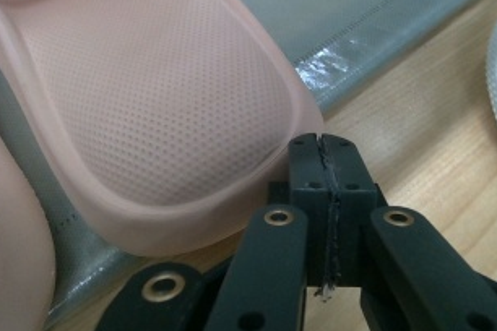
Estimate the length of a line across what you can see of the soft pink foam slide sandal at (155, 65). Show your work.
Physical size ~ 8.5 cm
Endpoints: (36, 138), (246, 11)
Size in the image = sqrt((246 - 36)**2 + (138 - 11)**2) = 245 px
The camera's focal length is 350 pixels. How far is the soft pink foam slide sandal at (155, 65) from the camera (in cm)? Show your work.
Distance from the camera = focal length * physical size / size in the image = 350 * 8.5 / 245 = 12.1 cm
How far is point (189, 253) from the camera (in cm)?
12.0
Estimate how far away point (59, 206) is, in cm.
13.4
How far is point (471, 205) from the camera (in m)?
0.14
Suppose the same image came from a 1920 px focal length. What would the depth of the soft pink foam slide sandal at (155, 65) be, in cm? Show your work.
Distance from the camera = focal length * physical size / size in the image = 1920 * 8.5 / 245 = 66.6 cm
